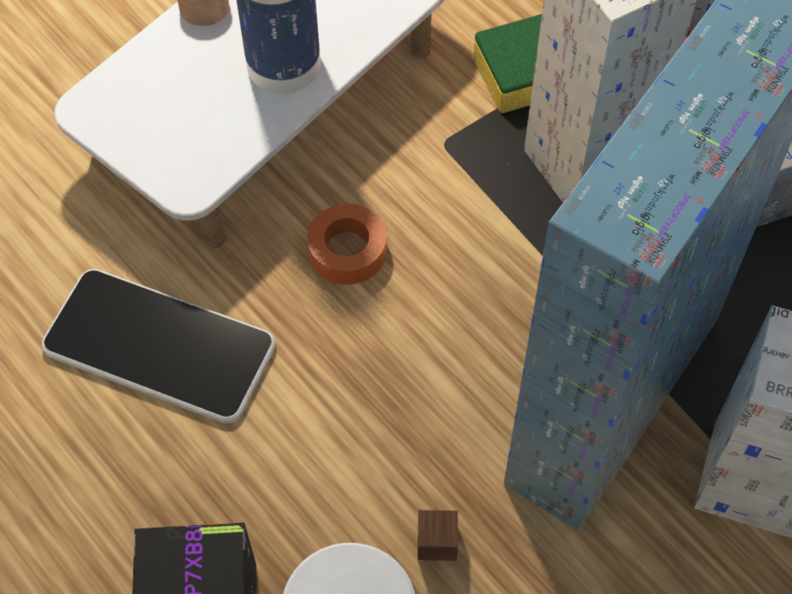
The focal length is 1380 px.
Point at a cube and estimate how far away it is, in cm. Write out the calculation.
Pixel: (438, 535)
Opposite edges: (437, 510), (437, 560)
Size in the image = 560 − 510 = 50 px
Physical size ≈ 3.2 cm
Depth = focal length × physical size ÷ size in the image = 1380 × 3.2 ÷ 50 = 88.3 cm
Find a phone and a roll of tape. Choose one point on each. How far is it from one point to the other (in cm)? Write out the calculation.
Phone: at (159, 345), depth ≈ 94.5 cm
Roll of tape: at (343, 223), depth ≈ 99.0 cm
Offset in the image plane ≈ 15.1 cm
Depth offset = 99.0 − 94.5 = 4.5 cm
Total distance = √(offset in the image plane² + depth offset²) = √(15.1² + 4.5²) = 15.8 cm
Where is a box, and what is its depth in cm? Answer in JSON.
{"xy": [650, 254], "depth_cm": 61.6}
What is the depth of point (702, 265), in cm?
71.6
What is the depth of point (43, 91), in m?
1.06
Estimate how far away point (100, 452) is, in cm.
91.5
